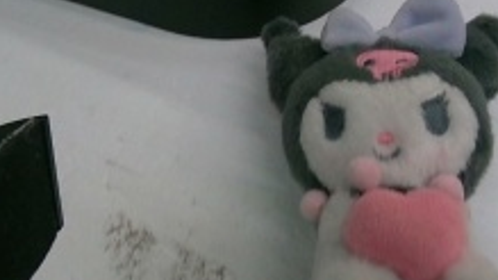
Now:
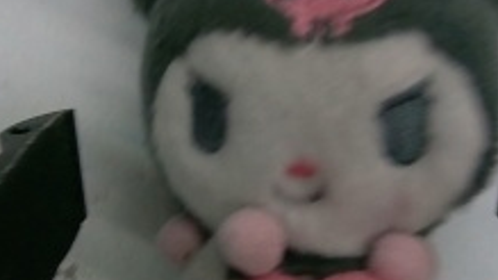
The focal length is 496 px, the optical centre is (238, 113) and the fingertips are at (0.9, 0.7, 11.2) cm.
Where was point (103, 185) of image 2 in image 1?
[241, 216]
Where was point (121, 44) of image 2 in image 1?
[250, 132]
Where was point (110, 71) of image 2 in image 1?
[245, 147]
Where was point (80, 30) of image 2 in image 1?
[224, 125]
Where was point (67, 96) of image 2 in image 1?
[217, 161]
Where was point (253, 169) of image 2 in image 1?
[361, 139]
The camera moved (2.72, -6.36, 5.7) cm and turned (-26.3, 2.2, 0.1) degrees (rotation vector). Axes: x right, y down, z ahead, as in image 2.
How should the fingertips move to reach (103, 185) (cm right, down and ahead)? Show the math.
Same point in image 1: (241, 216)
Lens distortion: small
With the camera's turn undone = (241, 216) rotated by (26.3, -2.2, -0.1) degrees = (222, -16)
Parallax in y = -16 − 185 = -201 px
Pixels from centre = -16 − 113 = -129 px
Depth = (focal length × move down − pixels from centre × move ahead) / parallax = (496 × (-6.36) − (-129) × 5.7) / (-201) = (-3154.56 − (-735.3)) / (-201) = -2419.26 / (-201) = 12.0 cm
Right of the camera = (x − centre x) × depth / focal length = (103 − 238) × 12.0 / 496 = -3.3 cm
Down from the camera = (y − centre y) × depth / focal length = (185 − 113) × 12.0 / 496 = 1.7 cm
From the fingertips = (right, down, depth) − fingertips = (-3.3, 1.7, 12.0) − (0.9, 0.7, 11.2) = (-4.2, 1.0, 0.8) cm
Between the fingers? maybe
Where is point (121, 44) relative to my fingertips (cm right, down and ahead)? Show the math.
Same point in image 1: (250, 132)
Lens distortion: small
With the camera's turn undone = (250, 132) rotated by (26.3, -2.2, -0.1) degrees = (231, -109)
Parallax in y = -109 − 44 = -153 px
Pixels from centre = -109 − 113 = -222 px
Depth = (focal length × move down − pixels from centre × move ahead) / parallax = (496 × (-6.36) − (-222) × 5.7) / (-153) = (-3154.56 − (-1265.4)) / (-153) = -1889.16 / (-153) = 12.3 cm
Right of the camera = (x − centre x) × depth / focal length = (121 − 238) × 12.3 / 496 = -2.9 cm
Down from the camera = (y − centre y) × depth / focal length = (44 − 113) × 12.3 / 496 = -1.7 cm
From the fingertips = (right, down, depth) − fingertips = (-2.9, -1.7, 12.3) − (0.9, 0.7, 11.2) = (-3.8, -2.4, 1.1) cm
Between the fingers? no
